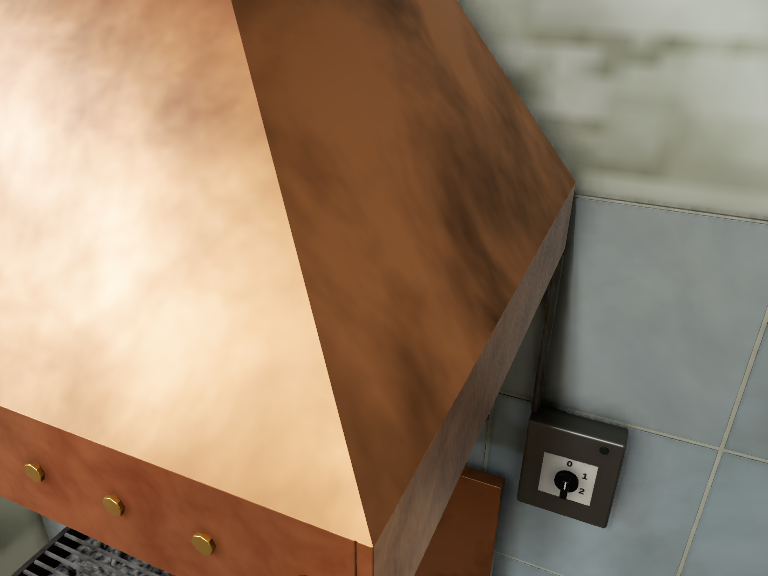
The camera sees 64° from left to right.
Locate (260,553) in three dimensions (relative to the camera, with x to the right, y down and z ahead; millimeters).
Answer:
(-71, 153, 356)

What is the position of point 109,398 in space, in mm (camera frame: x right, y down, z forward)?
(-170, 68, 383)

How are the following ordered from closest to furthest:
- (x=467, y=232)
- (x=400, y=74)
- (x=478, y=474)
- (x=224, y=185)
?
(x=224, y=185), (x=467, y=232), (x=400, y=74), (x=478, y=474)

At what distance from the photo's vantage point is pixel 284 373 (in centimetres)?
35.0

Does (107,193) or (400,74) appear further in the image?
(400,74)

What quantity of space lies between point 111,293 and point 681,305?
2.459 ft

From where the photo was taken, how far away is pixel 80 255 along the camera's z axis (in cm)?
41.8

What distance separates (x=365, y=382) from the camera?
361 millimetres

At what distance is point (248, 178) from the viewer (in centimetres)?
39.0

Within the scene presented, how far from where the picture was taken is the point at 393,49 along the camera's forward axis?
0.595 m

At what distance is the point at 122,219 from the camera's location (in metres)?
0.414

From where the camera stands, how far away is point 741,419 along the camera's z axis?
2.938ft

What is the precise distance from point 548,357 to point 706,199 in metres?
0.329

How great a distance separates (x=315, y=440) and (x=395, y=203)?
0.680ft

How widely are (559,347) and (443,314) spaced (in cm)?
56.7

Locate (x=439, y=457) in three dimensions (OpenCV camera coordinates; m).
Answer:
(0.037, 0.112, 0.410)

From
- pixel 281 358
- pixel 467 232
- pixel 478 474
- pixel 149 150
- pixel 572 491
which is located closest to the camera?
pixel 281 358

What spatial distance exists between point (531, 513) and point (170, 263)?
3.111 feet

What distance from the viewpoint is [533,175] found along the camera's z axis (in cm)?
73.1

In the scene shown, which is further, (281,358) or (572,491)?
(572,491)

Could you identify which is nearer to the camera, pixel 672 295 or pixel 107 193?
pixel 107 193

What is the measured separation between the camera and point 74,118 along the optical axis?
45.1cm

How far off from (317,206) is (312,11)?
0.207 m
